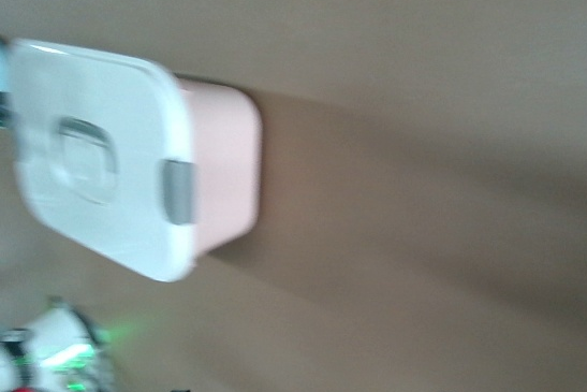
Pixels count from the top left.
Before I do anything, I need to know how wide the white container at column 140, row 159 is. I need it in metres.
Roughly 0.313 m.
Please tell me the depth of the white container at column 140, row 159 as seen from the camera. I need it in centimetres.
40.9 cm from the camera.
